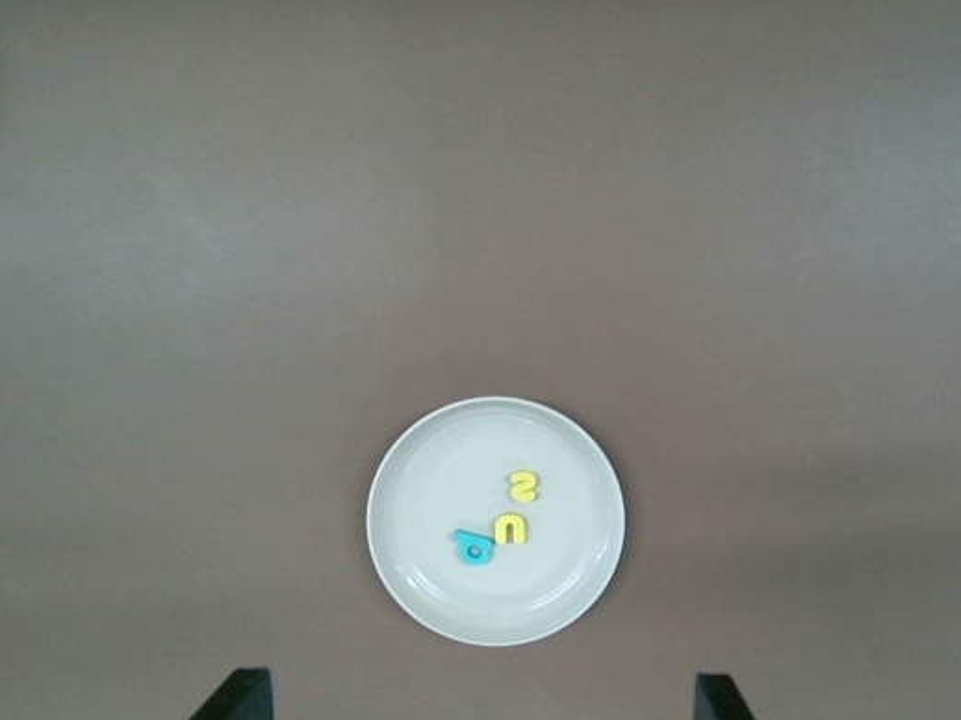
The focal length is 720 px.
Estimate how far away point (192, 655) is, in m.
0.595
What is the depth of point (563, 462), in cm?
56.3
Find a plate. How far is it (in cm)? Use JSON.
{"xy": [498, 498], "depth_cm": 56.9}
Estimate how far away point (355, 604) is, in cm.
58.8
